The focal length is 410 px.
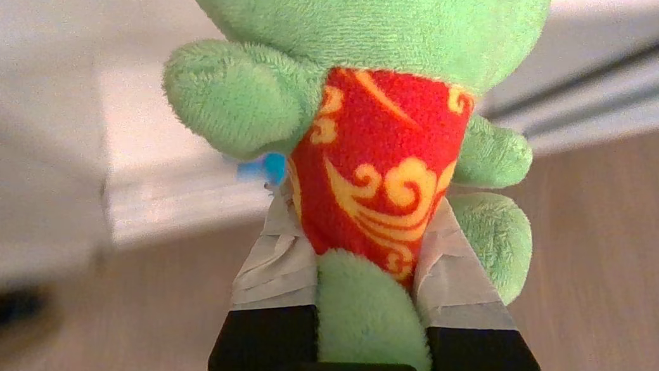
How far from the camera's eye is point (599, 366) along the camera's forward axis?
1006 millimetres

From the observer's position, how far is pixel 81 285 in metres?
0.691

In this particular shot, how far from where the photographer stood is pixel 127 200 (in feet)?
2.215

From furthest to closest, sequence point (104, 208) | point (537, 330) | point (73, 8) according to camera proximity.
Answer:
point (537, 330) > point (104, 208) > point (73, 8)

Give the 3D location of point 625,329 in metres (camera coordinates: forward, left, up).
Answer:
(1.055, -0.745, -0.363)

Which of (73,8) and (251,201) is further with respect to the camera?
(251,201)

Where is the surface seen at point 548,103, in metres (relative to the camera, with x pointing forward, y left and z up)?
(0.807, -0.421, 0.158)

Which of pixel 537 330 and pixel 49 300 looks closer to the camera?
pixel 49 300

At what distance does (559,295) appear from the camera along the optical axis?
3.275 feet

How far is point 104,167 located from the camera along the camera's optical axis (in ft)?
1.963

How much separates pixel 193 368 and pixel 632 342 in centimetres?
106.3

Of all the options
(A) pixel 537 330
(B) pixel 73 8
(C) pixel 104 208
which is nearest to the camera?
(B) pixel 73 8

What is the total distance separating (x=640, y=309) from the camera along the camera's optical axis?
1085 mm

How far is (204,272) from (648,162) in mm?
1216

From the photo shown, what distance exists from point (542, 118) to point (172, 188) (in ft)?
2.378

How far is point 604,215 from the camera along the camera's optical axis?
1088 mm

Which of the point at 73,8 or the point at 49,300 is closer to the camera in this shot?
the point at 73,8

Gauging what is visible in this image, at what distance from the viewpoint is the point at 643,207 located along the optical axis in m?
1.144

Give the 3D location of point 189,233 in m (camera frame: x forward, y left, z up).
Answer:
(0.701, 0.241, -0.082)

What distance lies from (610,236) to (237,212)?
3.163ft

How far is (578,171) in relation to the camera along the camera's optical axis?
42.43 inches

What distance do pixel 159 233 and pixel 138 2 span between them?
496 millimetres

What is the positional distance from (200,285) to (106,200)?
9.03 inches
